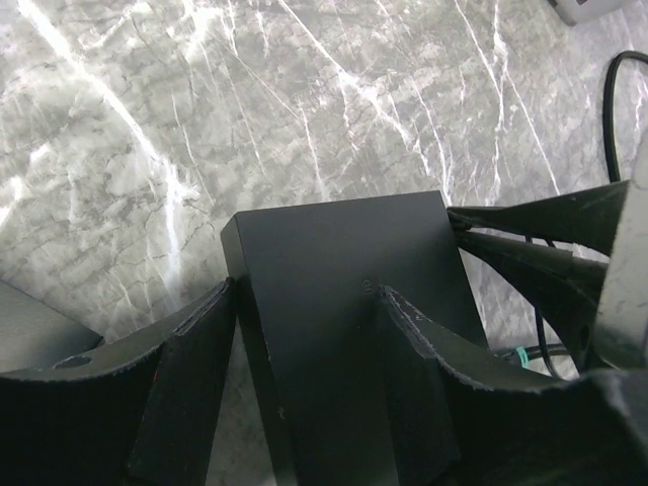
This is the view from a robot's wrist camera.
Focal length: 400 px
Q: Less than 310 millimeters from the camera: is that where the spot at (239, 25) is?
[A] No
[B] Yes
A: B
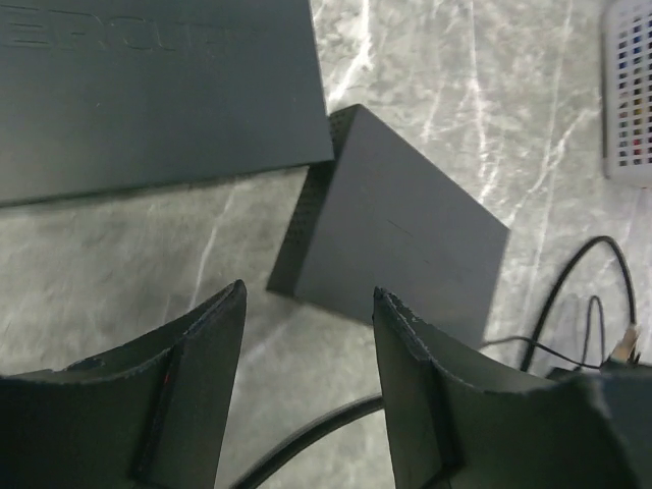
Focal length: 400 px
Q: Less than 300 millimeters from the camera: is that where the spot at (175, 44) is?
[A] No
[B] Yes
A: B
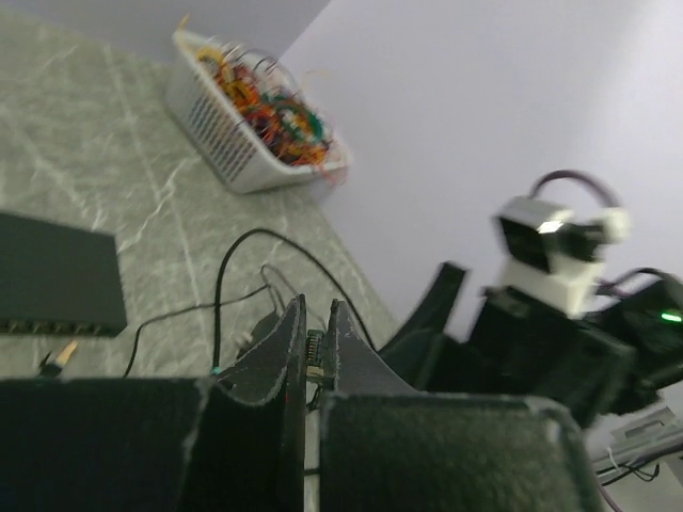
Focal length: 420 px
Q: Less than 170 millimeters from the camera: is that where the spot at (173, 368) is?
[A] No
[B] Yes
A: A
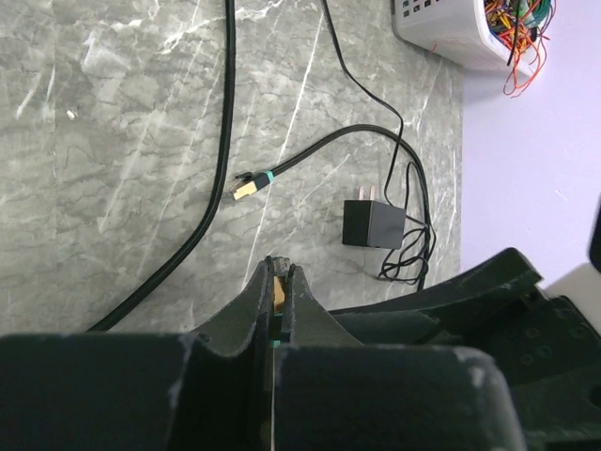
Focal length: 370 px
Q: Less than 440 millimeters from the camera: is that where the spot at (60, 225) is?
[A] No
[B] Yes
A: B
